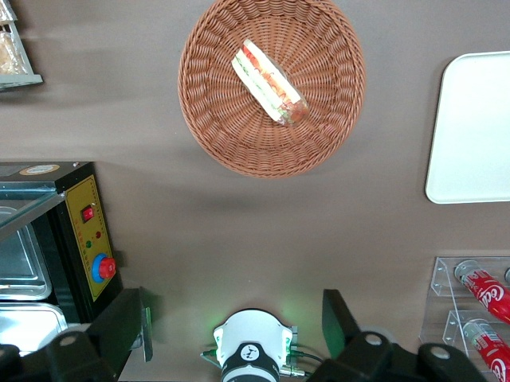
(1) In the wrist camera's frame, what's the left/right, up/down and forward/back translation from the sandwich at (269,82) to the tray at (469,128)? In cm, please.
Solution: Right by 36.0 centimetres, then down by 4.2 centimetres, then forward by 10.8 centimetres.
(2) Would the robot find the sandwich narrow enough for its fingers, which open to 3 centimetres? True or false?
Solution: False.
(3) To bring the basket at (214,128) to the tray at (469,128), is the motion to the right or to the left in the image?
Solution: Right.
